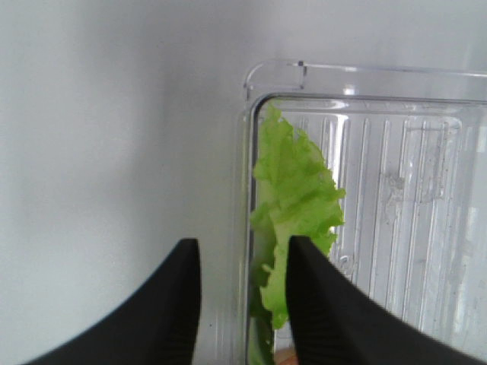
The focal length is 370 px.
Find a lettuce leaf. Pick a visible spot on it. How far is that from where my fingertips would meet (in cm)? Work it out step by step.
Where the fingertips would meet: pixel (241, 264), depth ~ 12.1 cm
Lettuce leaf: pixel (298, 197), depth ~ 17.7 cm
Ahead = object depth - fingertip depth = 17.7 - 12.1 = 5.6 cm
Right of the fingertips ~ 2.7 cm
Down from the fingertips ~ -1.7 cm
Distance = sqrt(ahead**2 + right**2 + down**2) = sqrt(5.6**2 + 2.7**2 + (-1.7)**2) = 6.4 cm
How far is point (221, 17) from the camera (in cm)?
16.5
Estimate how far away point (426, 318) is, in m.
0.21
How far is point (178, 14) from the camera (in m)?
0.16
